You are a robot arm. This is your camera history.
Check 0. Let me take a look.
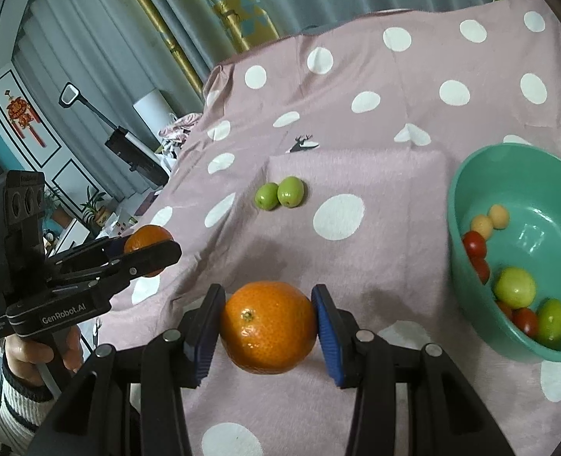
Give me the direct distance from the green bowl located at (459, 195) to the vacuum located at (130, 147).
The green bowl located at (459, 195) and the vacuum located at (130, 147) are 152.4 cm apart.
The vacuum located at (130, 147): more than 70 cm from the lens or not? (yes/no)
yes
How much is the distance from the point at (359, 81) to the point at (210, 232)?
The direct distance between the point at (359, 81) and the point at (210, 232) works out to 45.7 cm.
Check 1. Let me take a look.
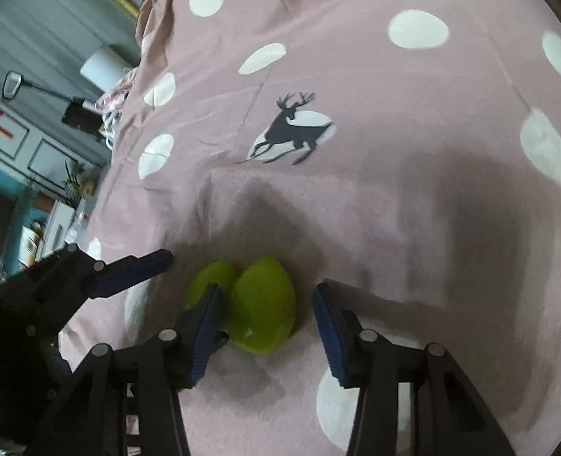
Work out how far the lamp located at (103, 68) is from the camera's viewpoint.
The distance between the lens and the lamp located at (103, 68) is 59.0 cm.
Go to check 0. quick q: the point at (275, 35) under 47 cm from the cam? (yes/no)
no
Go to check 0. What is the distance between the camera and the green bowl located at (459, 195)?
From where the picture was taken, the green bowl located at (459, 195) is about 16.0 cm away.
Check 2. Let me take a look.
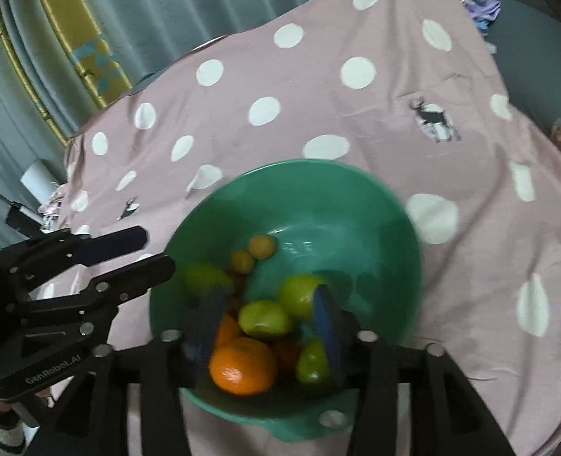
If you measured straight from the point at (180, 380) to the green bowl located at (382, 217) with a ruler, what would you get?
A straight line from the point at (180, 380) to the green bowl located at (382, 217) would be 17.0 cm long.
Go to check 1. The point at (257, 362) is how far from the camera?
From where the picture was taken, the point at (257, 362) is about 12.7 cm away.
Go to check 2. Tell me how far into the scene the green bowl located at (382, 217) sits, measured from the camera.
The range from the camera to the green bowl located at (382, 217) is 17.5 cm.
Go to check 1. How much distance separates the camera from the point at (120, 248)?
As far as I can tell, the point at (120, 248) is 23.7 cm from the camera.
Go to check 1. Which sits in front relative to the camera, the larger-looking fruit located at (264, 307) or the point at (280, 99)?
When the larger-looking fruit located at (264, 307) and the point at (280, 99) are compared by distance to the camera, the closer is the larger-looking fruit located at (264, 307).
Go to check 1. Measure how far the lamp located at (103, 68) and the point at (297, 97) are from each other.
The lamp located at (103, 68) and the point at (297, 97) are 97.8 cm apart.
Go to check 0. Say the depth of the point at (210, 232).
The point at (210, 232) is at a depth of 32.9 cm.
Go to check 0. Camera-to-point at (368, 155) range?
The picture puts the point at (368, 155) at a depth of 29.7 cm.
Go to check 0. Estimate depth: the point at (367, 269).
As far as I can tell, the point at (367, 269) is 21.9 cm from the camera.
